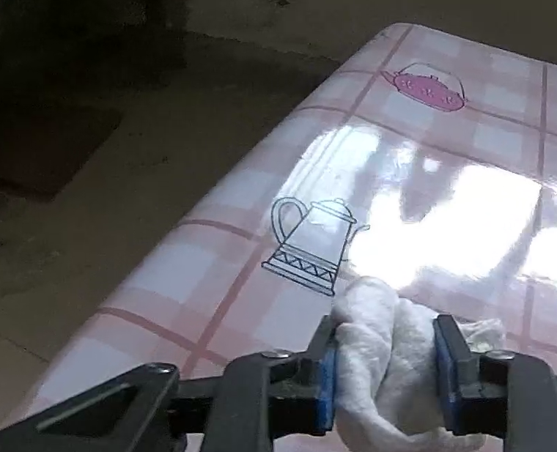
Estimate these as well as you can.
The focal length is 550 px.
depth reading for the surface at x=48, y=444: 7.2 centimetres
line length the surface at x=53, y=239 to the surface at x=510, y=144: 74.5 centimetres
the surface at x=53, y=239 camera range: 86.2 centimetres
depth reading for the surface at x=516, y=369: 9.2 centimetres
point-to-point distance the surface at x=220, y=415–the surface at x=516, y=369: 5.4 centimetres
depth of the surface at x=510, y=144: 34.9 centimetres
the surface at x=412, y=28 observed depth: 48.5 centimetres
